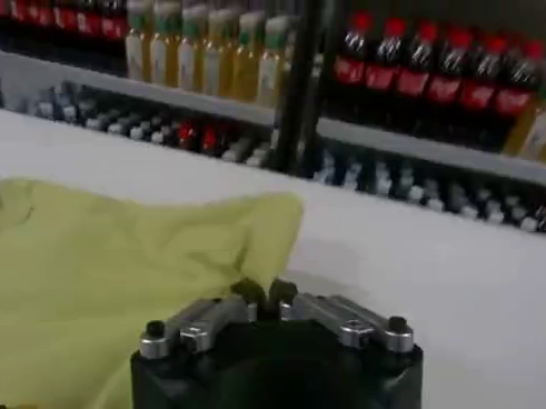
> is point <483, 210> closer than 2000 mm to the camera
yes
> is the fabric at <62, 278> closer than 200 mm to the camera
no
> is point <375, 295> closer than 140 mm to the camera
no
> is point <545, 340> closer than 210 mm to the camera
no
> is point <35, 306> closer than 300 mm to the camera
yes
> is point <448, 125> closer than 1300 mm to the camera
yes
